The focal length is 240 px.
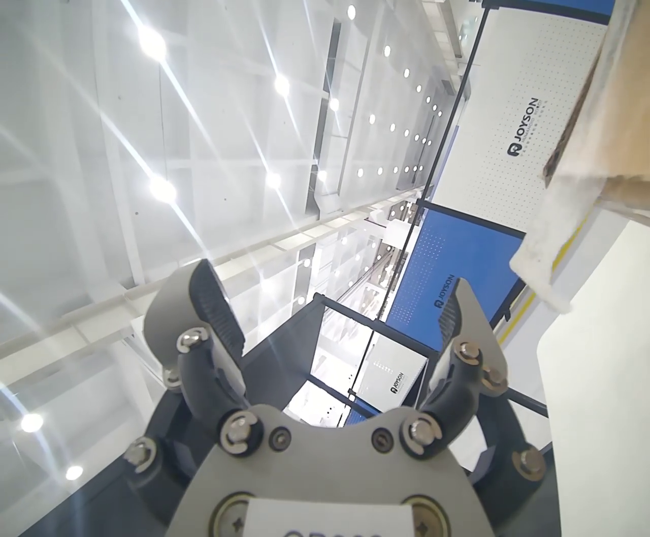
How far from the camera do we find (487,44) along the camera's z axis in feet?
5.227

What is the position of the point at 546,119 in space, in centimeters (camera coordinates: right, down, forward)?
(151.9, -106.0, 158.7)

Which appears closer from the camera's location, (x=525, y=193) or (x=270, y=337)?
(x=270, y=337)

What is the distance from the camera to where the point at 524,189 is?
180.7 centimetres

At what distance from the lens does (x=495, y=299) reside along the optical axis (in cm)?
219.5

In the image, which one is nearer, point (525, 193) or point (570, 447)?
point (570, 447)

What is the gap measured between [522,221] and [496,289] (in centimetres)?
63.0

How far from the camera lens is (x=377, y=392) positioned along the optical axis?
319.8cm

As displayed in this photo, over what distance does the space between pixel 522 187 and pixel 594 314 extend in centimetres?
198.8

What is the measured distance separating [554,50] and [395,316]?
2.541 meters

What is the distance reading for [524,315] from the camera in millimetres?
1932

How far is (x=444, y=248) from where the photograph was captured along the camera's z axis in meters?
2.254

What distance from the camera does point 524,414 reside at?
130.1cm

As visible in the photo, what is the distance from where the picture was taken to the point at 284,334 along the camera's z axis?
0.575 m

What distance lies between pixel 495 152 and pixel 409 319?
5.708 feet

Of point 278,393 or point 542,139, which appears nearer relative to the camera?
point 278,393

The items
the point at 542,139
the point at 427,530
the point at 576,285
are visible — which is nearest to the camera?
the point at 427,530

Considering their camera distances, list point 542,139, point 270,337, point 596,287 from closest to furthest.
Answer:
point 596,287
point 270,337
point 542,139

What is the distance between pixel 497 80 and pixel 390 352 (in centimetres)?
272.2

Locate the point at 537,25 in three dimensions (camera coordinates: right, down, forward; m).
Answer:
(1.387, -1.651, 1.401)

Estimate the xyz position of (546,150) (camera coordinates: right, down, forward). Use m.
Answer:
(1.555, -0.860, 1.651)

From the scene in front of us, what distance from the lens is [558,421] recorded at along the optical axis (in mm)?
289

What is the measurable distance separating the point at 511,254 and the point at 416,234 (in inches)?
31.63
